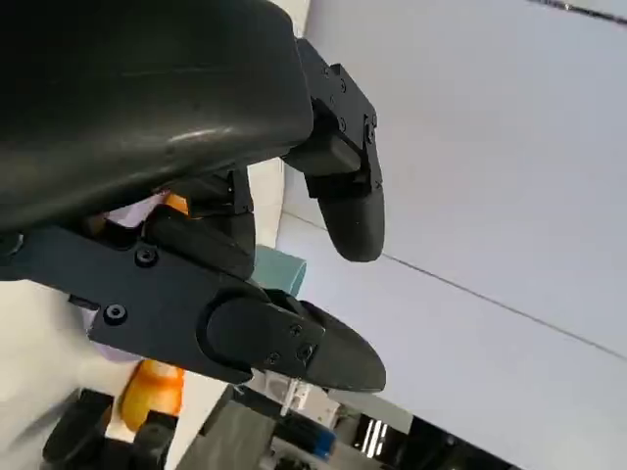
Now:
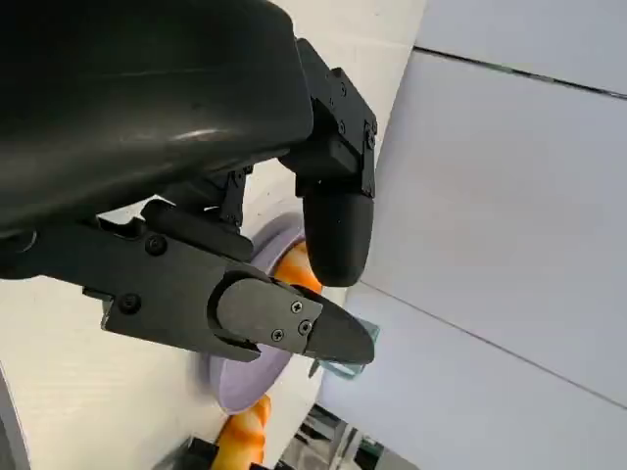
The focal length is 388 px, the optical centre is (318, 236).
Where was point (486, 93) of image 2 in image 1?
[406, 1]
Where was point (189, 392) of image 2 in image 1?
[71, 344]
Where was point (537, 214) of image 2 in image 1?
[459, 137]
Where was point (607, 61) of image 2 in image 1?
out of view
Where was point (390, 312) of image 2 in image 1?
[321, 246]
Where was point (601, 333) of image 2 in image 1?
[517, 255]
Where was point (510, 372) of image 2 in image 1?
[436, 297]
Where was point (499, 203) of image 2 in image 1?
[421, 126]
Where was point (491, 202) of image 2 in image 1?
[414, 125]
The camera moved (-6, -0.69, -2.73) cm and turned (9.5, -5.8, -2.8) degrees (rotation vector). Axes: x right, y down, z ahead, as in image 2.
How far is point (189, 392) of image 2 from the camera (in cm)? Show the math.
In image 1: (71, 344)
Lens distortion: small
Corrected for the turn = (71, 344) rotated by (-9.5, 5.8, 2.8) degrees = (104, 397)
Parallax in x = 104 - 189 = -85 px
Pixels from centre = 104 - 318 = -214 px
Depth = (focal length * move right - pixels from centre * move ahead) / parallax = (388 * (-6) - (-214) * (-2.73)) / (-85) = (-2328 - 584.22) / (-85) = -2912.22 / (-85) = 34.3 cm
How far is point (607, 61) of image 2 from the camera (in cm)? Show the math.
In image 1: out of view, so can't triangulate
Estimated depth ~ 44.3 cm
